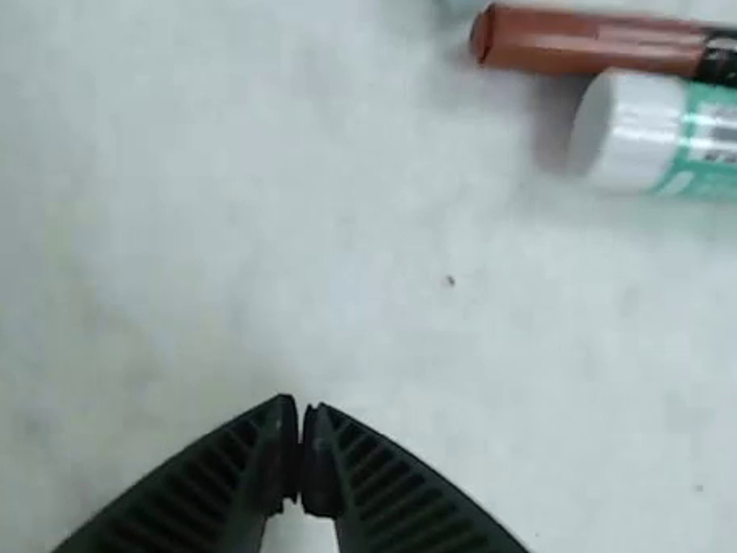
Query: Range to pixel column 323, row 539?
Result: It's about 168 millimetres away.
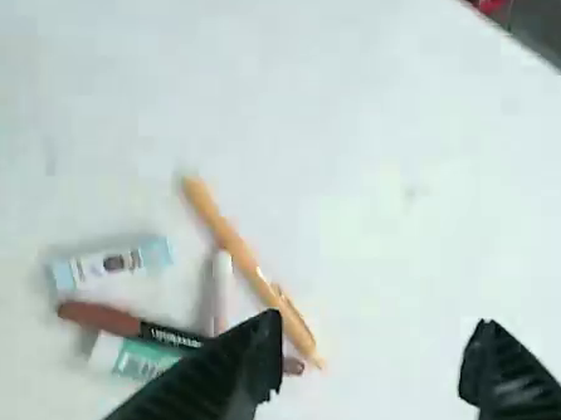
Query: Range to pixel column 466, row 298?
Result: It's about 418 millimetres away.
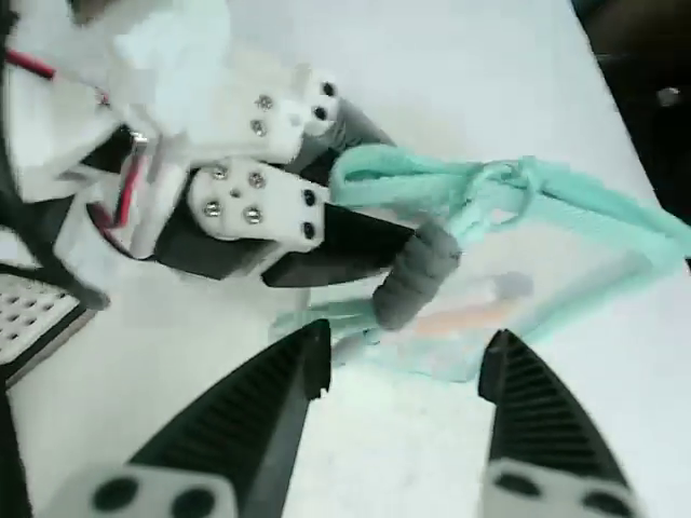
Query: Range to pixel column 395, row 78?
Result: It's about 407 millimetres away.
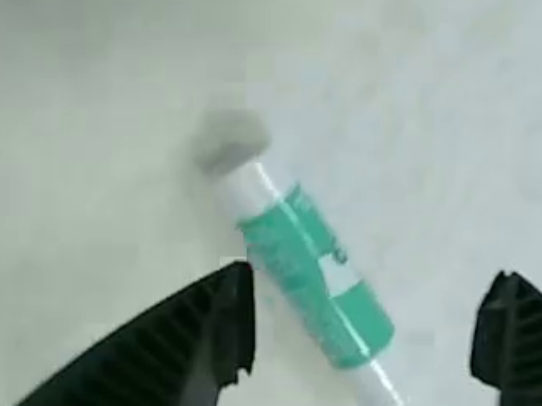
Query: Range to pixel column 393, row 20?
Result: It's about 220 millimetres away.
